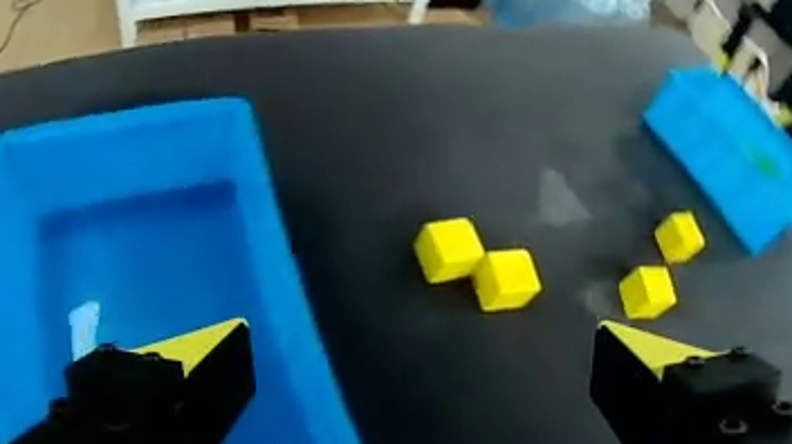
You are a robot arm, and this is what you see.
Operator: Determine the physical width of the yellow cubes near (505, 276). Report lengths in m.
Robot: roughly 0.044 metres
